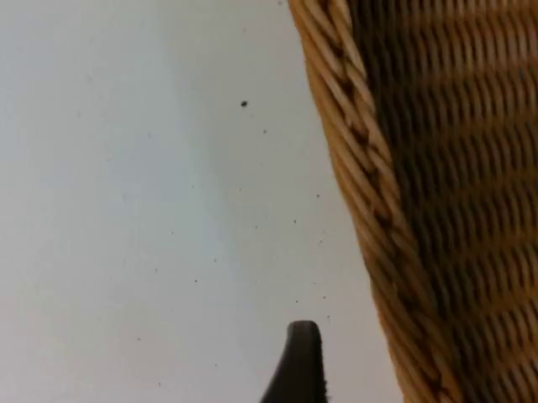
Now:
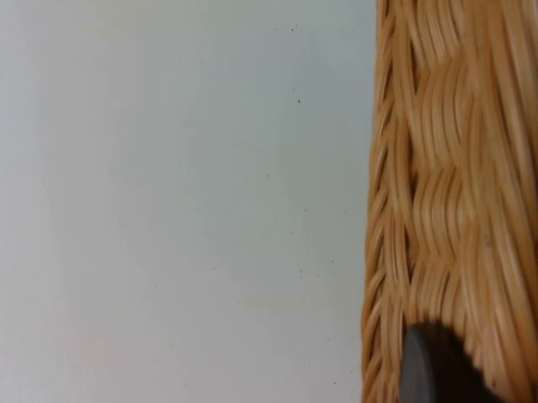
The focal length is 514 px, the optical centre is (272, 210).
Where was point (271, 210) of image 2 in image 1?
[39, 88]
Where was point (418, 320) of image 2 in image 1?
moved
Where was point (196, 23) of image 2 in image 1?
out of view
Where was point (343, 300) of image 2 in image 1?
[181, 177]
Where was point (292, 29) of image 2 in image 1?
out of view
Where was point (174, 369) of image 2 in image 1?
out of view
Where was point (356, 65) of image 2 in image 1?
out of view
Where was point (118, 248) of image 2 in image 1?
out of view
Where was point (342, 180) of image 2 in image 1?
[131, 14]
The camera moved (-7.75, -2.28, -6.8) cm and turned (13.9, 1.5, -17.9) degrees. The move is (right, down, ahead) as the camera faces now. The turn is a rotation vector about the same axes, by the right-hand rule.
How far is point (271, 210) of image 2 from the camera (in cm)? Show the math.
Match in image 1: (39, 88)
Lens distortion: small
Corrected for the turn = (39, 88) rotated by (-13.9, -1.5, 17.9) degrees = (62, 147)
Shift in x = 62 - 271 = -209 px
Pixels from centre = 62 - 272 = -210 px
Depth = (focal length * move right - pixels from centre * move ahead) / shift = (514 * (-7.75) - (-210) * (-6.8)) / (-209) = (-3983.5 - 1428) / (-209) = -5411.5 / (-209) = 25.9 cm
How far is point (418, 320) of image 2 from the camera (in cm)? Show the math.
Match in image 1: it moved, so can't triangulate
Depth: about 11.7 cm
